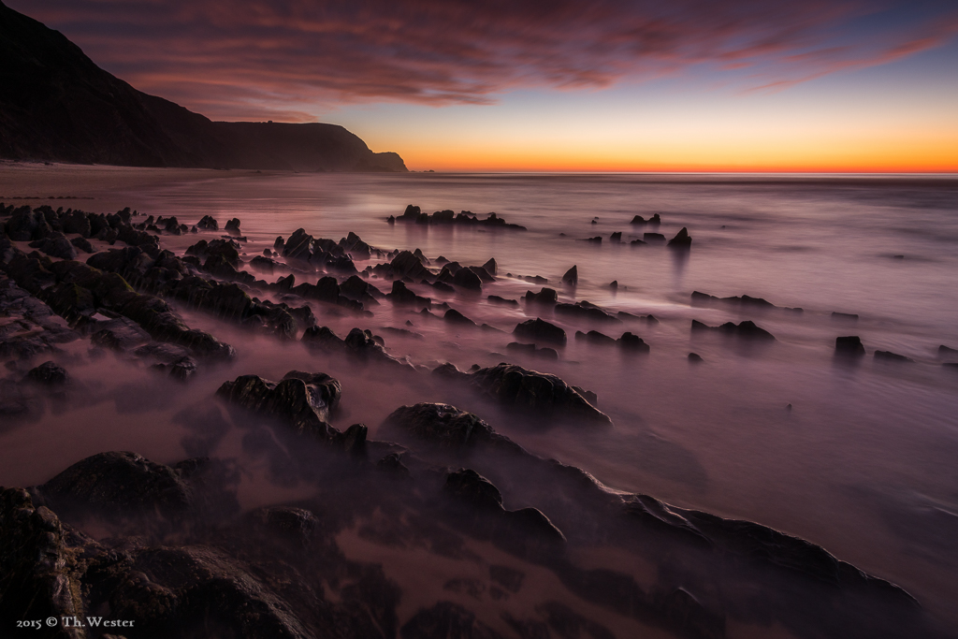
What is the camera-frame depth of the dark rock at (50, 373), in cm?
299.6
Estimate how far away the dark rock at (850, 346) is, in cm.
481.6
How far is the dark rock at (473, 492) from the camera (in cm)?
222.7
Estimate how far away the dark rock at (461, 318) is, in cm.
515.6
